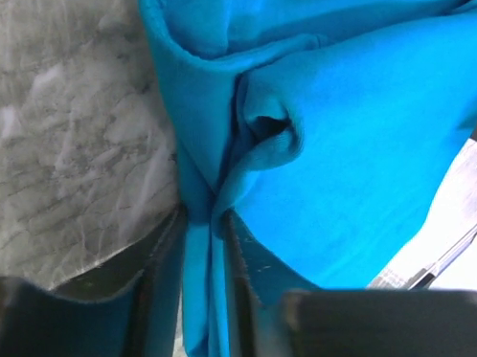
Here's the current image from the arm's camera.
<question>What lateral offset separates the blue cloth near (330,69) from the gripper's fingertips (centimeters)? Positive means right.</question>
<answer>4.1</answer>
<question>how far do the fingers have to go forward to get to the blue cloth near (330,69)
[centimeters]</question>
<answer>1.8</answer>
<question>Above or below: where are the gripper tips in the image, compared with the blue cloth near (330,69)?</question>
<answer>below</answer>
